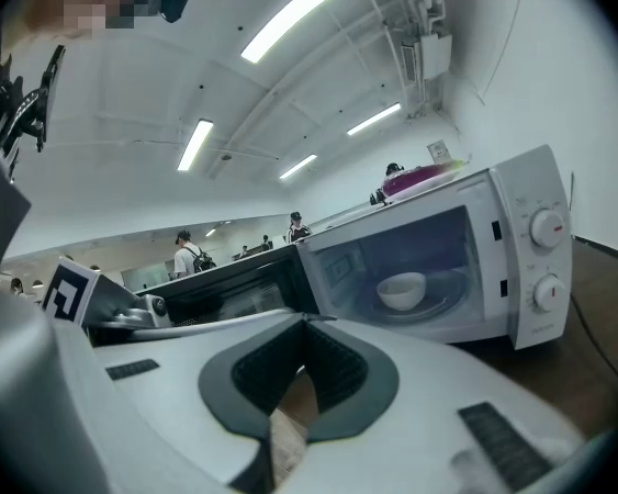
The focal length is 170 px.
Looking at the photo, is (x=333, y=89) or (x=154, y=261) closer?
(x=333, y=89)

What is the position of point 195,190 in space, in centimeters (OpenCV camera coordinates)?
(-273.0, -133.3, 337.1)

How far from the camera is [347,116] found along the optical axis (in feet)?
10.222

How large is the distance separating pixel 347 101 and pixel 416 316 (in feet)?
13.062

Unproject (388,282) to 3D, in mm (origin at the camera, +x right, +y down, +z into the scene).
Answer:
(174, 80, 346)

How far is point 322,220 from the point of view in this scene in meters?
4.957

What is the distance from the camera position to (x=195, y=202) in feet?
11.089

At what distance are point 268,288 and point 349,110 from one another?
4.160 m

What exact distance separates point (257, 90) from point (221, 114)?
805mm

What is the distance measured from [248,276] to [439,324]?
325 mm

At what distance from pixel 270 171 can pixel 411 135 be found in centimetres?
397.5

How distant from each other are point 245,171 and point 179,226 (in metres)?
2.245

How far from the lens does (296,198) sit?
5.260m

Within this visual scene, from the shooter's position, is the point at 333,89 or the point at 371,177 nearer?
the point at 333,89

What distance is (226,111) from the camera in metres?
2.237

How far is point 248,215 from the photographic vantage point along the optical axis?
432.1cm

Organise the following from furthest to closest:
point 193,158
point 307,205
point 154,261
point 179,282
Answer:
point 307,205
point 154,261
point 193,158
point 179,282

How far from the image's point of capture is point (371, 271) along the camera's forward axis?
54.0cm

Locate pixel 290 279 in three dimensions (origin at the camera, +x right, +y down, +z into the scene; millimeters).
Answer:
(-37, 65, 325)

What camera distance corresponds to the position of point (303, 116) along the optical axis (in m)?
2.902

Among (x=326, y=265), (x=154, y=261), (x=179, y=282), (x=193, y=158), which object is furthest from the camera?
(x=154, y=261)

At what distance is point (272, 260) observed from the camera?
0.991ft

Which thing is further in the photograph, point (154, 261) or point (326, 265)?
point (154, 261)
